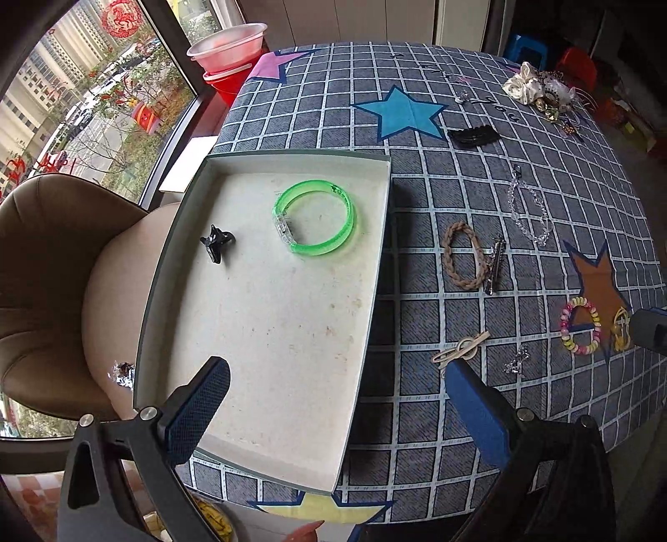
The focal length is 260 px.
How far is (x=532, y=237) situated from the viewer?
21.0 cm

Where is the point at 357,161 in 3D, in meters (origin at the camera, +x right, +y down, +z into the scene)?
(0.020, -0.120, 0.230)

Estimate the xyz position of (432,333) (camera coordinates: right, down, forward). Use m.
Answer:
(0.081, 0.041, 0.205)

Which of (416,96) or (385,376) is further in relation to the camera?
(416,96)

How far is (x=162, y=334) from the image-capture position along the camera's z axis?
0.730 ft

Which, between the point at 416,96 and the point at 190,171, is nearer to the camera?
the point at 416,96

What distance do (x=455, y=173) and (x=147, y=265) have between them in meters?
0.537

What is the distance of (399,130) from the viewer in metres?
0.268

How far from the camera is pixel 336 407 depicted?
19.6cm

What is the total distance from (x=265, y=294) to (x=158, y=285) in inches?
4.62

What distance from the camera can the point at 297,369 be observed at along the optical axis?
206 millimetres

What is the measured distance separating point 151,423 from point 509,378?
253 mm

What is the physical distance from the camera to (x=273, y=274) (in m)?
0.230

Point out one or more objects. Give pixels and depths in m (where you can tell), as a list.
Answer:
- braided band [462, 255]
- green bangle [315, 217]
- white tray [267, 375]: 0.207 m

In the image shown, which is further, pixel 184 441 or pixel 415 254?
pixel 415 254

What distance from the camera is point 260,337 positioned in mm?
216

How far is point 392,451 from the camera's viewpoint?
18.1cm

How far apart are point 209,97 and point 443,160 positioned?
4.736 ft
